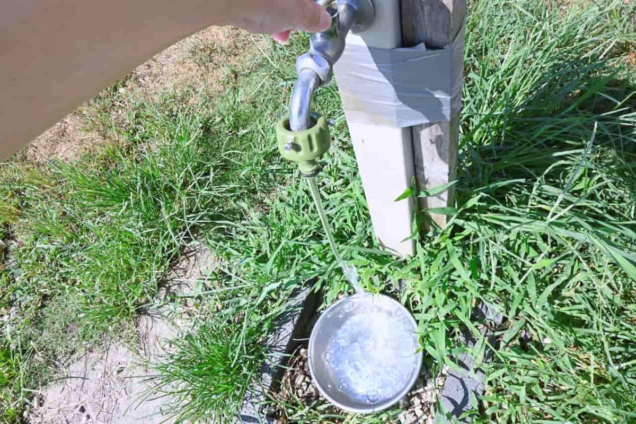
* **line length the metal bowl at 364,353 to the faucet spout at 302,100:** 488mm
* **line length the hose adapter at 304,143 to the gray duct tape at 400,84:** 170mm
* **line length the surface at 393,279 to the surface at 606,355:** 316mm
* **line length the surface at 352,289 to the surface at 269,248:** 157mm
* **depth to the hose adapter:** 685mm
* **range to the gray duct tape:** 784mm
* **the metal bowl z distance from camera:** 1030mm
